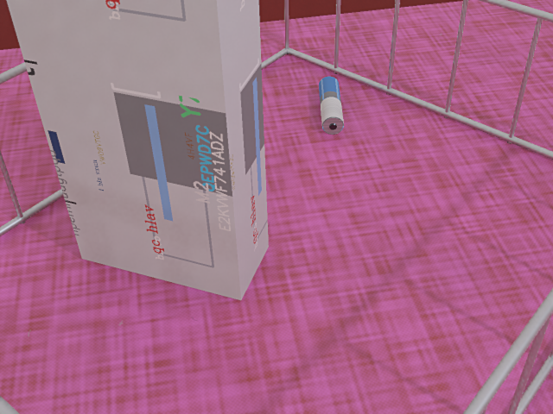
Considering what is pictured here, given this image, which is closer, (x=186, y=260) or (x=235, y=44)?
(x=235, y=44)

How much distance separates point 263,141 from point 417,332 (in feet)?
0.394

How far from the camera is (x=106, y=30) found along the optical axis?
28.2cm

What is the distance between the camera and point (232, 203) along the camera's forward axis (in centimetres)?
32.1

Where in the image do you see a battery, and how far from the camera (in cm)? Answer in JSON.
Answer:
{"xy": [331, 105], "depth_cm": 47.3}

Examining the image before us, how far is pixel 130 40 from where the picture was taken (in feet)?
0.923

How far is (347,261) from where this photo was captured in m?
0.386

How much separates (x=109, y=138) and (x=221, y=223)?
0.210 feet

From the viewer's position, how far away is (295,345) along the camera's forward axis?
0.345 m

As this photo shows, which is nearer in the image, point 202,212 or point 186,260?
point 202,212

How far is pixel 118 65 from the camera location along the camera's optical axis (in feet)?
0.958

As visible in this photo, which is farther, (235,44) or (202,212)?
(202,212)

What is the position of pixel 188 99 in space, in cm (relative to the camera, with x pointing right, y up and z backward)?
(-3.6, 4.4, -29.1)

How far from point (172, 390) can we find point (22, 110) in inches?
10.43

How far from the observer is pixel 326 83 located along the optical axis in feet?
1.620

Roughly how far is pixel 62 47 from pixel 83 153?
0.057 meters

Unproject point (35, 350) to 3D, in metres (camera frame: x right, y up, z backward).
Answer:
(-0.117, -0.070, -0.346)

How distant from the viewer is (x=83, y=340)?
13.79 inches
